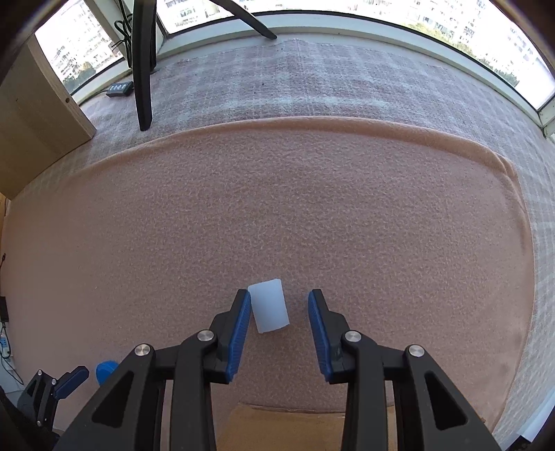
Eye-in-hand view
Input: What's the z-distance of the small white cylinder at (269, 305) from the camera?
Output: Estimated at 120 millimeters.
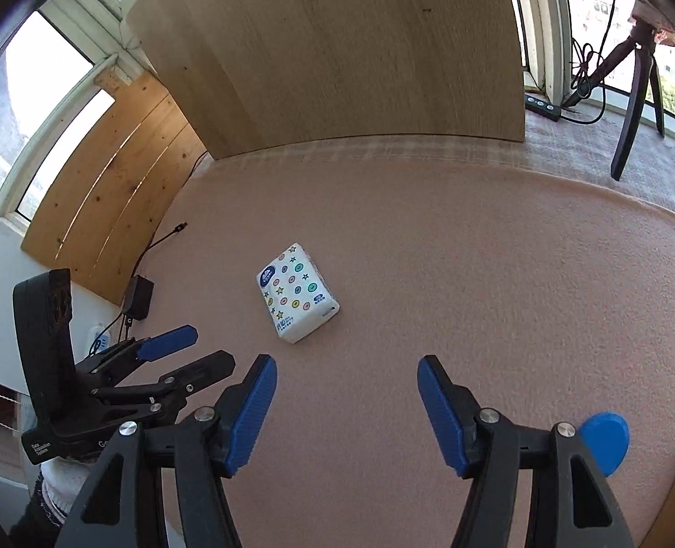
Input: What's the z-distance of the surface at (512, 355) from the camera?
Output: Estimated at 159 millimeters.
